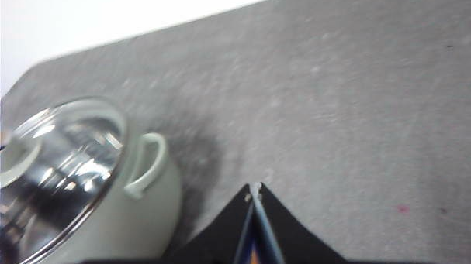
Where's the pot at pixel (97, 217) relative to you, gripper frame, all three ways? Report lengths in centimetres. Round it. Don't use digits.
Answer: left fourteen centimetres, down twelve centimetres and forward sixteen centimetres
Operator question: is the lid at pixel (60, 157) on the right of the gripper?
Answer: no
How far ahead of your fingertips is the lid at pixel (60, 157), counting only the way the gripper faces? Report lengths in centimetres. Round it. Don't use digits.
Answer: thirty centimetres
